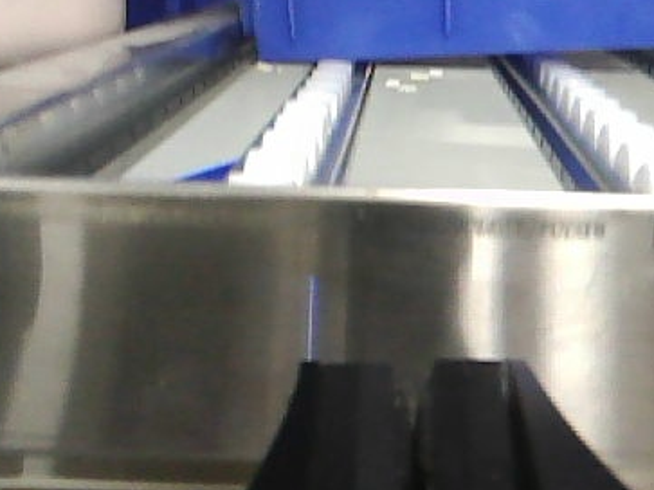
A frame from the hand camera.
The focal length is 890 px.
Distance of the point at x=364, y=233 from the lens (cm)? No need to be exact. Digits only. 20
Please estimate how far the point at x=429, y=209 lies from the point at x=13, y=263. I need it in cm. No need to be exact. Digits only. 9
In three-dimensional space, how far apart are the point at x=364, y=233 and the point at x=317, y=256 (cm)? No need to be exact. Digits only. 1
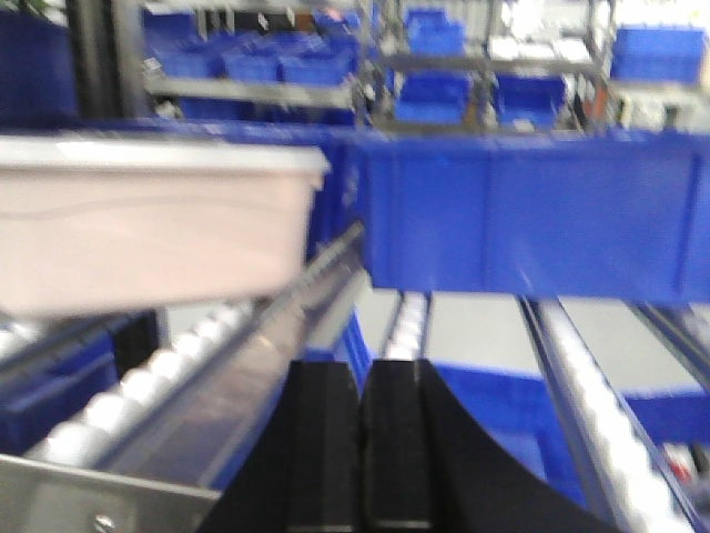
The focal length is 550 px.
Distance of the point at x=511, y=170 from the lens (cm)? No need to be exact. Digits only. 54
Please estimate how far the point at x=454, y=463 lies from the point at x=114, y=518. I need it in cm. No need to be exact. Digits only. 18
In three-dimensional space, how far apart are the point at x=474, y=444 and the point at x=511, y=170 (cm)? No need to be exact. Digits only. 49
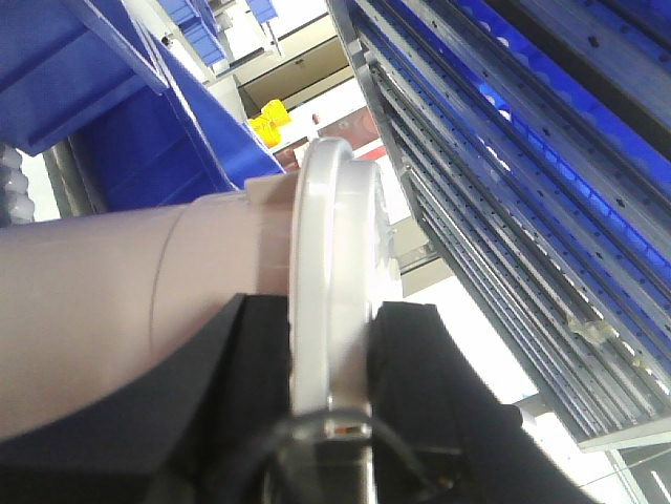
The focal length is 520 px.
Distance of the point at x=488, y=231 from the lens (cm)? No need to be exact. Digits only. 104
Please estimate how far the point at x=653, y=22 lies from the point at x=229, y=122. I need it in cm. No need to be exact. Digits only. 67
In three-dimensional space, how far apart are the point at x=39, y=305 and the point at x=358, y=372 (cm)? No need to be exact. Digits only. 8
